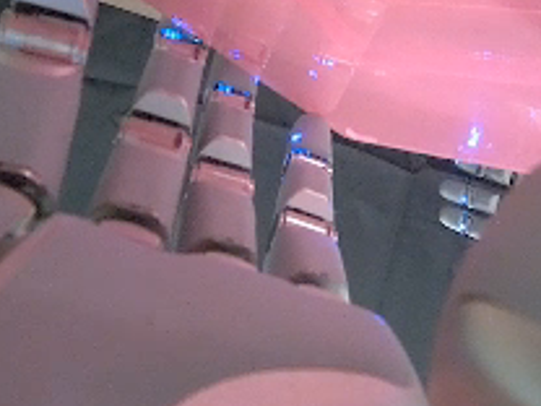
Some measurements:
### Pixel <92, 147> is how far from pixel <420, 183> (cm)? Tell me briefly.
About 46.5 cm apart.

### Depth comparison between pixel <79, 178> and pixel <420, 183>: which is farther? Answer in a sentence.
Pixel <420, 183> is the more distant one.

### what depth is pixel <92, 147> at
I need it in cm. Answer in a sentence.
That's 72.8 cm.

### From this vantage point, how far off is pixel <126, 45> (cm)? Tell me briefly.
71.4 cm from the camera.

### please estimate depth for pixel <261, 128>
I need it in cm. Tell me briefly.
79.2 cm from the camera.

